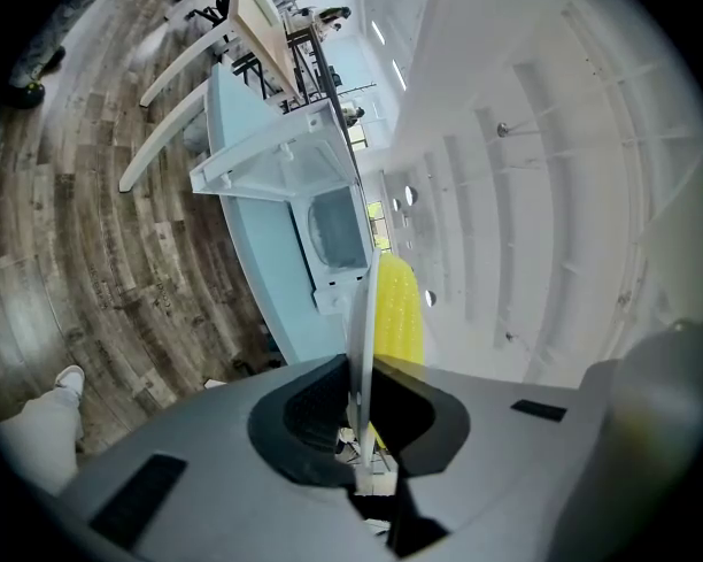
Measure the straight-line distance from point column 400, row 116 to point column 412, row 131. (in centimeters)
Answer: The direct distance between point column 400, row 116 and point column 412, row 131 works out to 83.7 cm.
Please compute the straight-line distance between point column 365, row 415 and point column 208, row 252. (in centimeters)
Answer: As the crow flies, point column 365, row 415 to point column 208, row 252 is 127.3 cm.
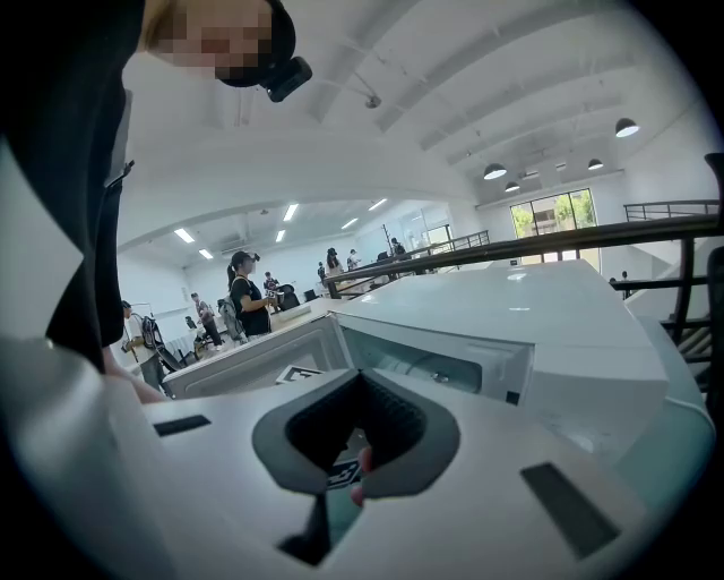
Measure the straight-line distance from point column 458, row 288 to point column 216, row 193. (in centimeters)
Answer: The direct distance between point column 458, row 288 and point column 216, row 193 works out to 265.3 cm.
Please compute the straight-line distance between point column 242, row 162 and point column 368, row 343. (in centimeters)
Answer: As the crow flies, point column 242, row 162 to point column 368, row 343 is 277.1 cm.
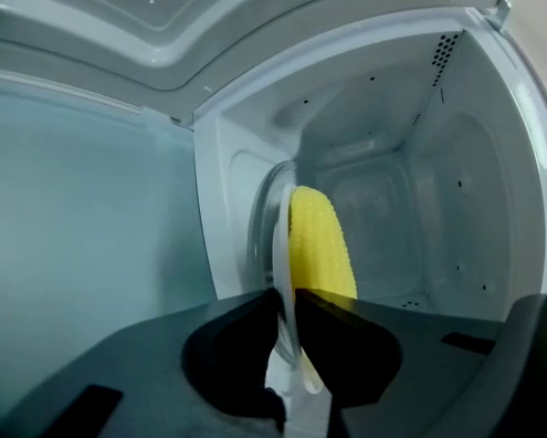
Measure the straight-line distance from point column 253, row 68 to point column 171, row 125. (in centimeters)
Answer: The direct distance between point column 253, row 68 and point column 171, row 125 works out to 7.8 cm.
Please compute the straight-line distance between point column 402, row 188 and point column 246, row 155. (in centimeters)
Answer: As the crow flies, point column 402, row 188 to point column 246, row 155 is 26.7 cm.
